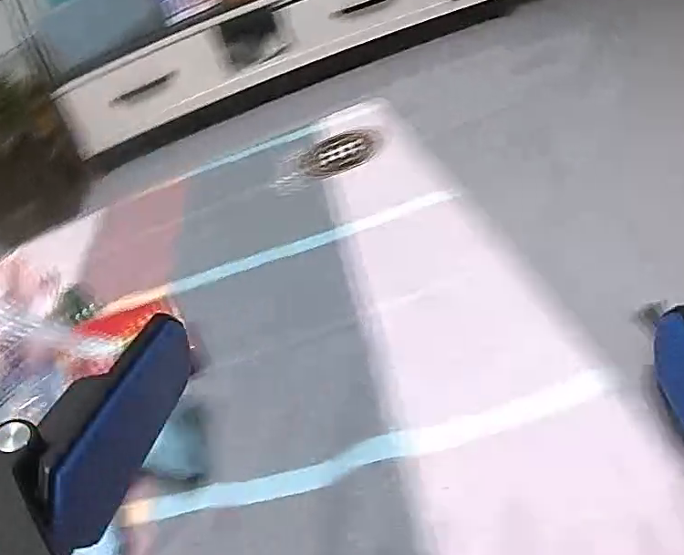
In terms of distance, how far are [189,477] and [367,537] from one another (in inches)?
4.52

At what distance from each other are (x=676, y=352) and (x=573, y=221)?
3.136 ft

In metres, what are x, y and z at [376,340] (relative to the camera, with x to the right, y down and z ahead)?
(0.020, 0.039, 0.343)

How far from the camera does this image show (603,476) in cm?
22.7

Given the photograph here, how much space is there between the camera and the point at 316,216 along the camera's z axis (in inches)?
18.65

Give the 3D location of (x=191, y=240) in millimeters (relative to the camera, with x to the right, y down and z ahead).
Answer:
(-141, -31, 512)

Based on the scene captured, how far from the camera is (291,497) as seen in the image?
0.278 metres

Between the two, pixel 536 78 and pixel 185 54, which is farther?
pixel 185 54

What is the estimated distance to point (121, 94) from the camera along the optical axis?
1.785 metres

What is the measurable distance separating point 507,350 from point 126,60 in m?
1.811

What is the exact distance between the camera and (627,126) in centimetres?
112.9

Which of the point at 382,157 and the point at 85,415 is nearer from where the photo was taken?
the point at 85,415

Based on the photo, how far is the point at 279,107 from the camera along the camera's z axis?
1.881 meters

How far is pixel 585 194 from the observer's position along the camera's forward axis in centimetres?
101.7

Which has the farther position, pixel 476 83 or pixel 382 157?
pixel 476 83

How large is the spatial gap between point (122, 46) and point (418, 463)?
1.906 meters

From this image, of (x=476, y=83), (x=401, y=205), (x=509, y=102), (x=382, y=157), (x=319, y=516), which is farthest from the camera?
(x=476, y=83)

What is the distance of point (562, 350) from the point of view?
288 mm

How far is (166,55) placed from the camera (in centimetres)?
174.2

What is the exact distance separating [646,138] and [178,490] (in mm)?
1157

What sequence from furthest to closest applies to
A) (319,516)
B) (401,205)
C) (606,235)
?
(606,235) → (401,205) → (319,516)

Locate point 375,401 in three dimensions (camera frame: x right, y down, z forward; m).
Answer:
(0.017, 0.069, 0.308)

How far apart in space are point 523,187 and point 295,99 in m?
1.038
